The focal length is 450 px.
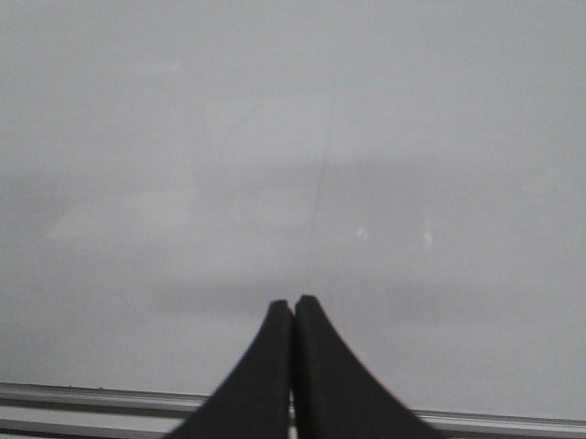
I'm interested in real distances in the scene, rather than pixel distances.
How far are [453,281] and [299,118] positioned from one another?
135 mm

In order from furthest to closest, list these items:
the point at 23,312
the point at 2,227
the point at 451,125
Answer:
the point at 23,312 → the point at 2,227 → the point at 451,125

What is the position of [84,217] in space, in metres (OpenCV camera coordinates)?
(-0.130, 0.004, 0.276)

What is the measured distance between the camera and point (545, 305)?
0.272m

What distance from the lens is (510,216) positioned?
252mm

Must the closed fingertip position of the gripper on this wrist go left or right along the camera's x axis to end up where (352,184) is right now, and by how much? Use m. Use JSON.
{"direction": "right", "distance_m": 0.031}

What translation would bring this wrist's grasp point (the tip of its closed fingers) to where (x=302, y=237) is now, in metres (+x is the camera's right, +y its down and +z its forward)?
(0.003, -0.016, 0.150)

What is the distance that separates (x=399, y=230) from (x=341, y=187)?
4.4 centimetres

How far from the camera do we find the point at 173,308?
307 mm

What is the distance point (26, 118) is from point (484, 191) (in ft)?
0.850

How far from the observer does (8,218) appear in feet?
0.926

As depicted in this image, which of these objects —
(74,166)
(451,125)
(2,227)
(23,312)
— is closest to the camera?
(451,125)

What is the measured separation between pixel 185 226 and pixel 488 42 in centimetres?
19.3

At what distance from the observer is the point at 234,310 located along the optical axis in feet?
0.983

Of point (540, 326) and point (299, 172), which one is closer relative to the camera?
point (299, 172)

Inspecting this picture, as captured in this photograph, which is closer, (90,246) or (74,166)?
(74,166)

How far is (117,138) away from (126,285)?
0.103 metres

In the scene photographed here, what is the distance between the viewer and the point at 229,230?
0.270 metres

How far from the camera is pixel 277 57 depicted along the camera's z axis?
0.233 metres

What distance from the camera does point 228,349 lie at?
1.052ft

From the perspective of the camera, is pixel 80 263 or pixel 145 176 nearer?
pixel 145 176

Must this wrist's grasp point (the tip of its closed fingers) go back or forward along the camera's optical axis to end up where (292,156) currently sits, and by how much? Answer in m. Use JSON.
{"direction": "forward", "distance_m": 0.132}

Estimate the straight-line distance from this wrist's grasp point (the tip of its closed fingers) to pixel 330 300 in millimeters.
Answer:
172

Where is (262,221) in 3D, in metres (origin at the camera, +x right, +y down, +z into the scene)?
(-0.020, 0.007, 0.265)

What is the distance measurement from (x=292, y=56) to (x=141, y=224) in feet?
0.443

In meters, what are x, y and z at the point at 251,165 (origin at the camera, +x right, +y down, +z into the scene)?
(-0.025, -0.025, 0.252)

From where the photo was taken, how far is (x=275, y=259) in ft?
0.903
